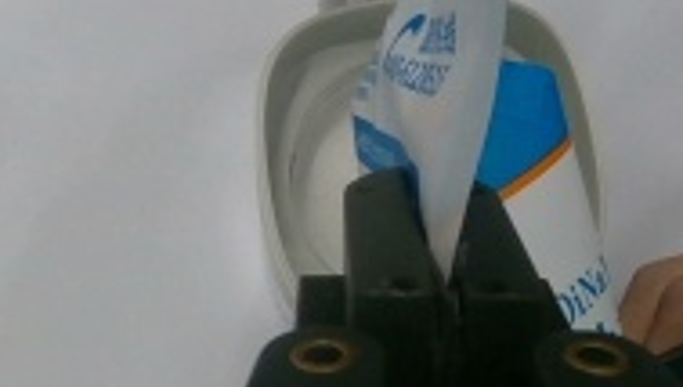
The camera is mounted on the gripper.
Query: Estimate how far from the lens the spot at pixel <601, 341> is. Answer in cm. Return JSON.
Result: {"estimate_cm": 7.9}
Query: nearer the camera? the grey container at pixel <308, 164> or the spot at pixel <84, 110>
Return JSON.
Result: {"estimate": "grey container at pixel <308, 164>"}
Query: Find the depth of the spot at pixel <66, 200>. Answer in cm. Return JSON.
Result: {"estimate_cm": 26.6}
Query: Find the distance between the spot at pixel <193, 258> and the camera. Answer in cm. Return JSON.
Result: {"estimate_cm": 26.5}
